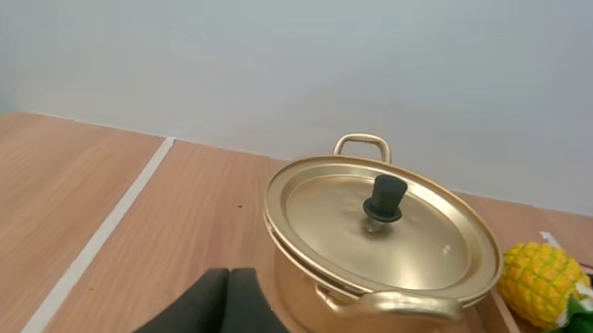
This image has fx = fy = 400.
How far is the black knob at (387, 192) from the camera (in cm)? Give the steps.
True size ≈ 3.2 cm
Endpoints: (379, 219), (393, 176)
Size in pixels = sqrt((393 - 379)^2 + (219 - 176)^2) = 45 px
Depth = focal length * true size / size in pixels = 400 * 3.2 / 45 = 28.4 cm
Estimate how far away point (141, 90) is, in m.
0.466
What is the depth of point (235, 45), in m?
0.429
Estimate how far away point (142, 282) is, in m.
0.294
